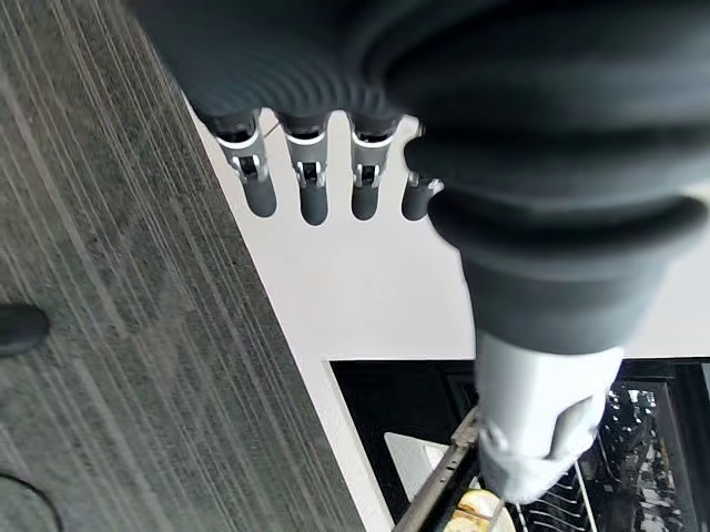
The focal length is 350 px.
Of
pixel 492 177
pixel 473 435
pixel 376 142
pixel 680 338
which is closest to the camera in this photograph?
pixel 492 177

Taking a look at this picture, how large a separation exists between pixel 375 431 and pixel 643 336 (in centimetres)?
46.1

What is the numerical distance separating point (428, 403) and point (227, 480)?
0.393 metres

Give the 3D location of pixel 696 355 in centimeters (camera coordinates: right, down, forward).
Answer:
(27.7, 5.9, 28.3)

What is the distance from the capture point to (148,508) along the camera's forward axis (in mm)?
529

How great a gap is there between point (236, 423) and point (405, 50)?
0.698 meters

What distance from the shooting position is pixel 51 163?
51.6cm

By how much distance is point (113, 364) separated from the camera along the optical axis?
0.530m

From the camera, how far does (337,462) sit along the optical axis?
77.3 cm

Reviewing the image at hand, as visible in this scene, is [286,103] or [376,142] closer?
[286,103]

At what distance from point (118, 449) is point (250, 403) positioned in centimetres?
21.0

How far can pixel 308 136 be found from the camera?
5.00 inches

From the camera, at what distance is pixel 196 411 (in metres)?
0.595

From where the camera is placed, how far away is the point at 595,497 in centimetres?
39.3

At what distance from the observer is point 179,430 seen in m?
0.574

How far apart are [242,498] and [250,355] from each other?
25.6 cm

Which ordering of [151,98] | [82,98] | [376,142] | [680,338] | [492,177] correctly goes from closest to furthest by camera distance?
[492,177] → [376,142] → [680,338] → [82,98] → [151,98]

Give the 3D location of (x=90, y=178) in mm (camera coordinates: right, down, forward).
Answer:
(-434, -168, 545)

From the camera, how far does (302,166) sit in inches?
5.84

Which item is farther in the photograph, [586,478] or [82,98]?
[82,98]

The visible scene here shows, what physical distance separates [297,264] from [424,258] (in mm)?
270

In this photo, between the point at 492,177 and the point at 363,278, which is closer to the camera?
the point at 492,177

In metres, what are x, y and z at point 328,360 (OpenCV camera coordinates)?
(-0.066, 0.148, 0.661)
